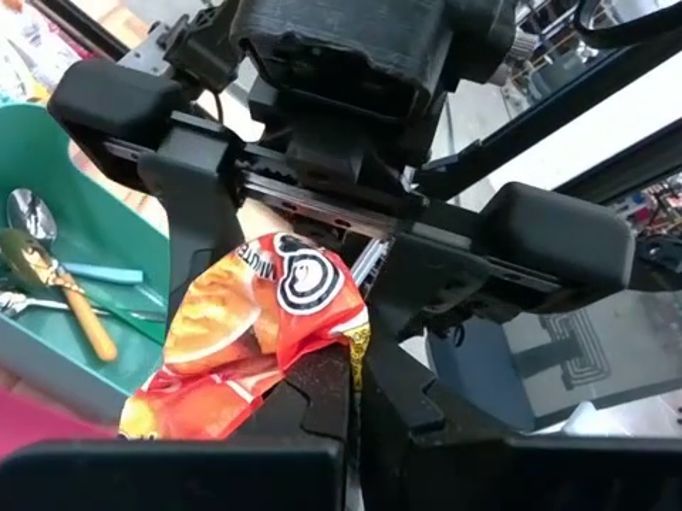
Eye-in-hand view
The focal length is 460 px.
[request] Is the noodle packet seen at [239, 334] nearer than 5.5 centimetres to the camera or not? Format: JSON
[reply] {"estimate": false}
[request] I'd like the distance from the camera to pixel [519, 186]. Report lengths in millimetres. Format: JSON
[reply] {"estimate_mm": 141}
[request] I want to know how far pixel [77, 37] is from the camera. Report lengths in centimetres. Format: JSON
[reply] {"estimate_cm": 59.2}
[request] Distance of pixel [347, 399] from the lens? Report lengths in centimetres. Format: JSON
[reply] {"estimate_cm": 6.9}
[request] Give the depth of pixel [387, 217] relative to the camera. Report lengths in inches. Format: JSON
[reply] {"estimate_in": 6.3}
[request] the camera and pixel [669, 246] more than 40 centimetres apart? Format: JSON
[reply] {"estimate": true}
